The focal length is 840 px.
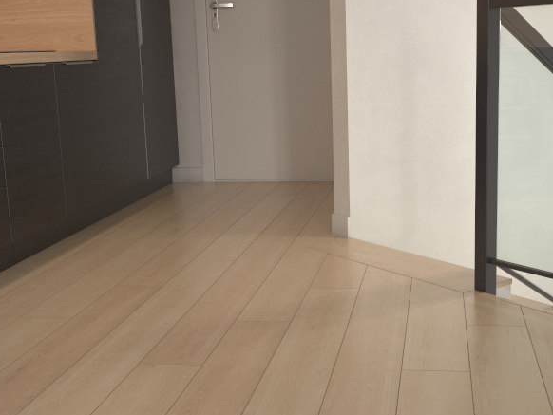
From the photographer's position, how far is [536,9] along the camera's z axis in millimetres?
2544

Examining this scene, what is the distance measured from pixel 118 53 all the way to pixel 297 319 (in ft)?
7.67

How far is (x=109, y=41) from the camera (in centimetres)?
436

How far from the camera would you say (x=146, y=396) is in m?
2.12

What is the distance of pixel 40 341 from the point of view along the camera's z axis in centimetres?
256

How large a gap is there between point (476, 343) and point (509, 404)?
42 cm

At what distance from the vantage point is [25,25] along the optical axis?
4233 millimetres

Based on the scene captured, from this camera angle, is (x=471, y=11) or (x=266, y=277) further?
(x=471, y=11)

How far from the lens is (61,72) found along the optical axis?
3.82 metres

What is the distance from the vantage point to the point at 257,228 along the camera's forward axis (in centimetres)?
402

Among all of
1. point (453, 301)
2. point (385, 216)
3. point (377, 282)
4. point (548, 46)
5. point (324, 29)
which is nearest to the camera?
point (548, 46)

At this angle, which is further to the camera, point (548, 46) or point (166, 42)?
point (166, 42)

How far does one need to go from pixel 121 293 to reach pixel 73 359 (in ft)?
2.09

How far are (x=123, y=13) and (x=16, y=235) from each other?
5.29 ft

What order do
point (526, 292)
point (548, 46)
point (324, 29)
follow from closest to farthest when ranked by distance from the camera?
point (548, 46)
point (526, 292)
point (324, 29)

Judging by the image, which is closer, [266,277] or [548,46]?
[548,46]

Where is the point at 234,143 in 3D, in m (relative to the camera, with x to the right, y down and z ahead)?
(-0.27, -0.41, 5.42)

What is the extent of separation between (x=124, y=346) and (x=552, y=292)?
1596 mm

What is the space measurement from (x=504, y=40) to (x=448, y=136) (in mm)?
1367

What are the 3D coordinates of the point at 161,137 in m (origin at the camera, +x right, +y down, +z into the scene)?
(-0.69, -0.43, 5.15)

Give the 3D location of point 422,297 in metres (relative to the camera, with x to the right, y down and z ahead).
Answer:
(0.49, 0.31, 2.83)

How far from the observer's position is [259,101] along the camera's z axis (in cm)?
533

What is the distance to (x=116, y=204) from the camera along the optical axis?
4.58 metres
